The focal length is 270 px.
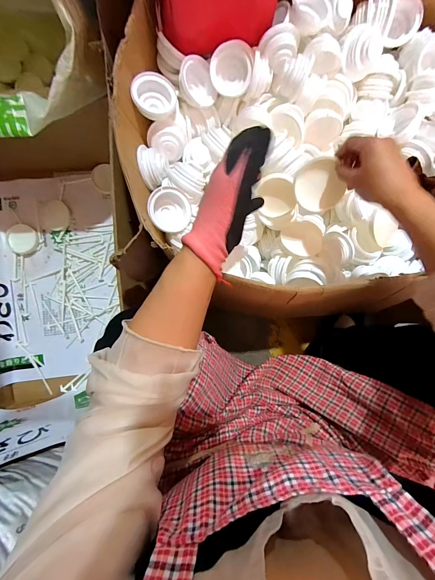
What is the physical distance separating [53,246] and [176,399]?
2.328 feet

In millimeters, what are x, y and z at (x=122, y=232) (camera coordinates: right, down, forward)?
(-188, -111, 550)

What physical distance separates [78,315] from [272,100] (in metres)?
0.702

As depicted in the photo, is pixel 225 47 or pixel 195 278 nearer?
pixel 195 278

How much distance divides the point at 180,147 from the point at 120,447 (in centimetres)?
49.9

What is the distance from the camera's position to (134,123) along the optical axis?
1.622 ft

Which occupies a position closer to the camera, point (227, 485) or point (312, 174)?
point (227, 485)

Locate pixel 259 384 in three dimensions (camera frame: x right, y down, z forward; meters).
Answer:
(0.079, 0.177, 0.488)

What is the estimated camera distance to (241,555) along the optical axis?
0.179 m

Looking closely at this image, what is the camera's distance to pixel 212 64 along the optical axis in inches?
19.10

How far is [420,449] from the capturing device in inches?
13.78

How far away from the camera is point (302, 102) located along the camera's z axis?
504 millimetres

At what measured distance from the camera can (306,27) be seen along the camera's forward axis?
473 mm

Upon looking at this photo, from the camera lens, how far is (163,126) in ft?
1.667

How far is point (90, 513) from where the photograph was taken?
0.181 metres

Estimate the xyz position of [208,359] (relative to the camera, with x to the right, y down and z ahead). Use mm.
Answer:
(-13, 110, 417)

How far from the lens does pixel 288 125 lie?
0.491 meters

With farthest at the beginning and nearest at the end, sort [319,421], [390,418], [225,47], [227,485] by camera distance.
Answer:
[225,47], [319,421], [390,418], [227,485]

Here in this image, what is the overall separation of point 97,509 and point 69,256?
0.735 metres

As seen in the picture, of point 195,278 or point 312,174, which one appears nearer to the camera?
point 195,278

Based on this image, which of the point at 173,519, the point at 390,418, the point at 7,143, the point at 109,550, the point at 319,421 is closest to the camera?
the point at 109,550

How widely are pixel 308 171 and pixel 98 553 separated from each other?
49.0 cm

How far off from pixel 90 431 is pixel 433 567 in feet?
0.874
